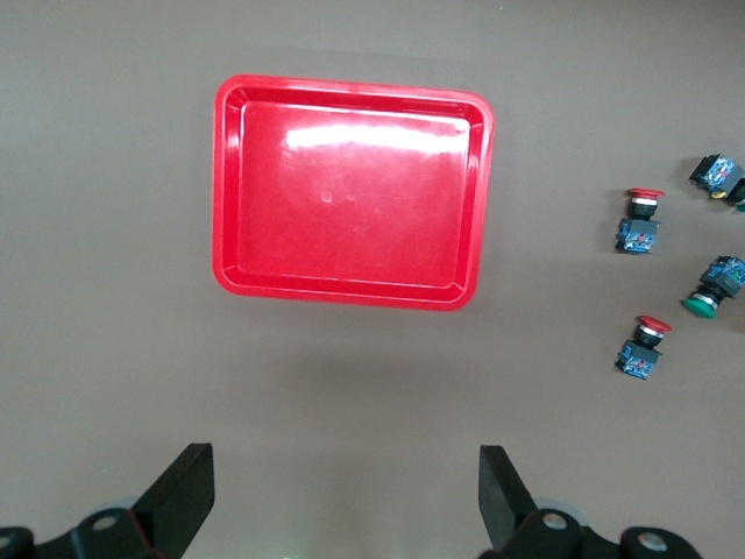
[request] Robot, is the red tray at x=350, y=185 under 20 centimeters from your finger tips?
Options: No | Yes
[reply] No
